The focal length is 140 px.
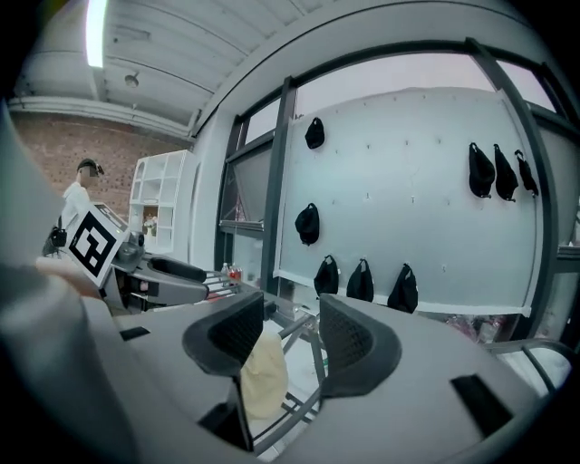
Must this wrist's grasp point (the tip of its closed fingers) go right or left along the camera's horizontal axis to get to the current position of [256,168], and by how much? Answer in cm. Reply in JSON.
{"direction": "left", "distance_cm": 33.2}

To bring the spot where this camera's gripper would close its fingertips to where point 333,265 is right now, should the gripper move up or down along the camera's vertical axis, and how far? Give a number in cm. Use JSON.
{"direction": "down", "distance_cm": 16.8}

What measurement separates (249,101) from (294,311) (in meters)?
2.072

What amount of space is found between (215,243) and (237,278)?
50.7 centimetres

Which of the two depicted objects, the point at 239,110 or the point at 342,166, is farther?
the point at 239,110

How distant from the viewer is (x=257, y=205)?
1.273m

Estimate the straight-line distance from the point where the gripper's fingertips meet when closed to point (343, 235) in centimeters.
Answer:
69.3

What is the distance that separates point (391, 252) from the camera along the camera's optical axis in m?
0.570

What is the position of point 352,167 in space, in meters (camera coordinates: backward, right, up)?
(-0.707, 0.356, 0.335)

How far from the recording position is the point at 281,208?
39.15 inches

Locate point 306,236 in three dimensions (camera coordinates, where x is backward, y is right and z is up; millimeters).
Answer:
(-829, 100, -68)

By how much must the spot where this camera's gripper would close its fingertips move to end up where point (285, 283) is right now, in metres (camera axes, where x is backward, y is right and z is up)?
(-0.898, -0.027, -0.388)

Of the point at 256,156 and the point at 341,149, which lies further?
the point at 256,156

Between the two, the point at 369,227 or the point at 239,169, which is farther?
the point at 239,169

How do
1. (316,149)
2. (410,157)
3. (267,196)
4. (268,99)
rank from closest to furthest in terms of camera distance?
1. (410,157)
2. (316,149)
3. (267,196)
4. (268,99)

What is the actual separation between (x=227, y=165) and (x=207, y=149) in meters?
0.313

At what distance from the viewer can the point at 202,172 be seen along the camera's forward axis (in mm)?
1348

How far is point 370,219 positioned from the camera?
25.39 inches

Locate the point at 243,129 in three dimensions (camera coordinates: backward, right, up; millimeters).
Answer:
(-1610, -650, 1338)

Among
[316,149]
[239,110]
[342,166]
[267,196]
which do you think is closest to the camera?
[342,166]

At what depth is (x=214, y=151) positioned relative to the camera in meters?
1.418

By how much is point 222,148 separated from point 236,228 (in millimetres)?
1084

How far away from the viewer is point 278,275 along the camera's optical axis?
0.994 m

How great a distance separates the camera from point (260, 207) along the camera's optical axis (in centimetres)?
124.5

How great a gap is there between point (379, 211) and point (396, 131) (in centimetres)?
46.4

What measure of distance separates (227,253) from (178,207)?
2.608ft

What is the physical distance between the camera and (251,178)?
136.0 cm
